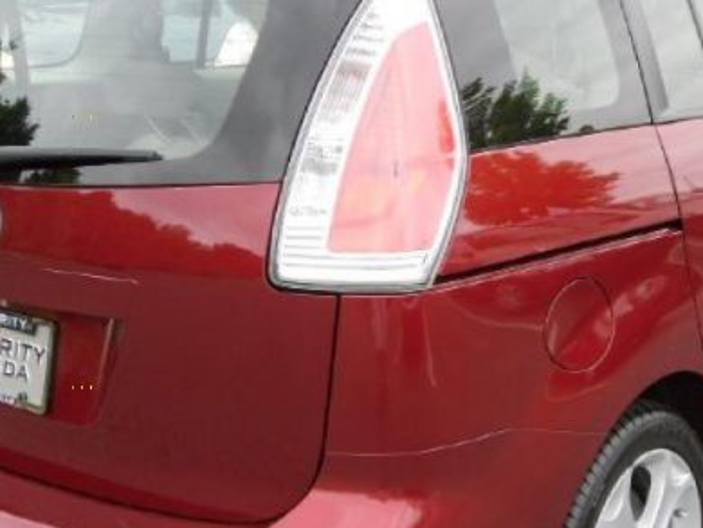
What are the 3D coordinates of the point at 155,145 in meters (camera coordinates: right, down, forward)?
(-0.33, -0.20, 2.48)

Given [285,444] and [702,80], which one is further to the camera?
[702,80]

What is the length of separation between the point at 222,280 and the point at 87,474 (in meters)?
0.48

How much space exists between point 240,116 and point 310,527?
27.1 inches

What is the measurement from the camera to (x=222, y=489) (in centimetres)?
245

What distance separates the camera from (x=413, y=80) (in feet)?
7.93

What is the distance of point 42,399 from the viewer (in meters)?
2.60

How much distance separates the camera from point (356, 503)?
93.0 inches

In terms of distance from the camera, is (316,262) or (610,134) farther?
(610,134)

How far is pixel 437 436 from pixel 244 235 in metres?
0.46

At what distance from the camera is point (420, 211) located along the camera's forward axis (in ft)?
7.73

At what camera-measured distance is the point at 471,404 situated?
241 centimetres

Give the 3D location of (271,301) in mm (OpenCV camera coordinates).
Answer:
(-129, 61, 2344)

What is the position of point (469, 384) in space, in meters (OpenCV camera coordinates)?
(0.20, 0.20, 2.40)

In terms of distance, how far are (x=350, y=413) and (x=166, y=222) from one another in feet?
1.45

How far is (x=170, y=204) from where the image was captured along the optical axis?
2422 mm

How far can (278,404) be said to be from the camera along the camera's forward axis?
2.38 metres

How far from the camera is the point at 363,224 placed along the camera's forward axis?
2.33 m

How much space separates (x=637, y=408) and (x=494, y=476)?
0.48 m

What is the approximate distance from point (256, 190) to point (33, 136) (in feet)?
1.60
